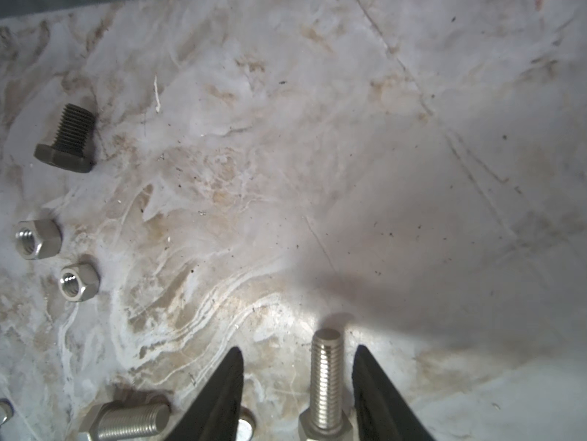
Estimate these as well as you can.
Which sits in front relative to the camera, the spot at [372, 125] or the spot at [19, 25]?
I'd say the spot at [372, 125].

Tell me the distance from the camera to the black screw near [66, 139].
It's about 14.2 cm away.

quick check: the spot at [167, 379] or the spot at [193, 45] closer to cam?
The spot at [193, 45] is nearer.

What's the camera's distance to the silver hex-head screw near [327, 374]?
Roughly 12.3 cm from the viewpoint.

